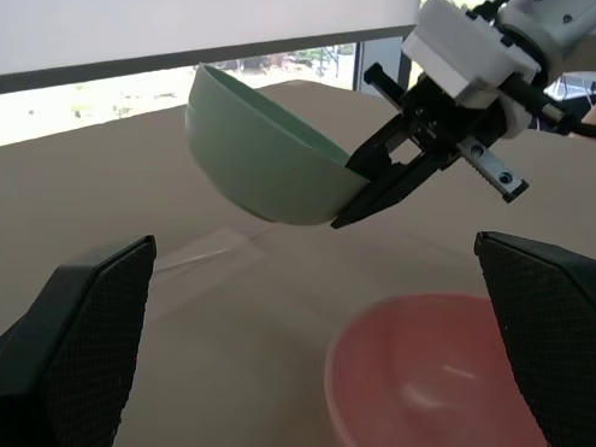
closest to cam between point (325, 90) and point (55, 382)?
point (55, 382)

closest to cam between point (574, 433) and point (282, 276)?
point (574, 433)

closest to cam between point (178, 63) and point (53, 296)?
point (53, 296)

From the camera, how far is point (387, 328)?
~10.6 inches

